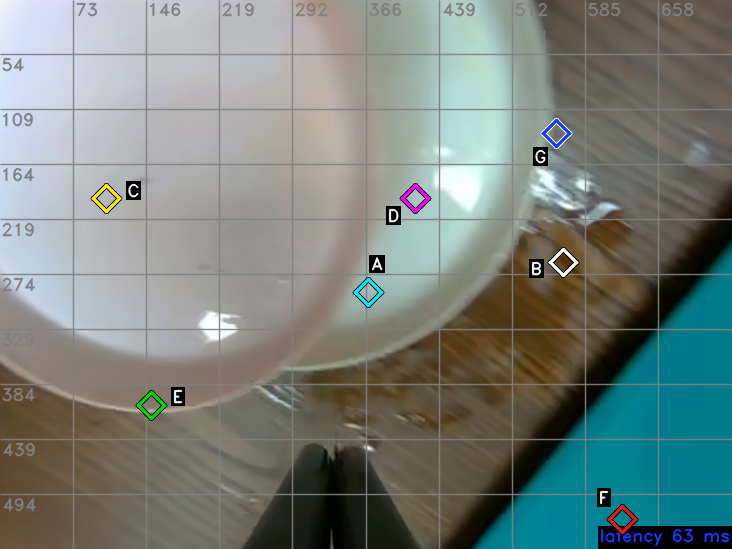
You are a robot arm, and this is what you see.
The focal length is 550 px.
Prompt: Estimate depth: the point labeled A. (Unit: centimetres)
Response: roughly 22.1 cm

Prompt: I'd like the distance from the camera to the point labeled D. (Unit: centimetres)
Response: roughly 21.0 cm

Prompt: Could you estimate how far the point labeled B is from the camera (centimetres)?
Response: roughly 22.1 cm

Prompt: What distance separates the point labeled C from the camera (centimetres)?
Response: roughly 20.0 cm

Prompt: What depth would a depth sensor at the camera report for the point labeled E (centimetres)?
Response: roughly 19.8 cm

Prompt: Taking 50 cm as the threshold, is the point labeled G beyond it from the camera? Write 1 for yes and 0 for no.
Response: 0

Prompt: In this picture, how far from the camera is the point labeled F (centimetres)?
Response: roughly 24.6 cm

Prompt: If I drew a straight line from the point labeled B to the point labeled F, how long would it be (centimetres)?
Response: roughly 12.1 cm

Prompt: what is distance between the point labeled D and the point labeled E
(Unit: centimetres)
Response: roughly 12.6 cm

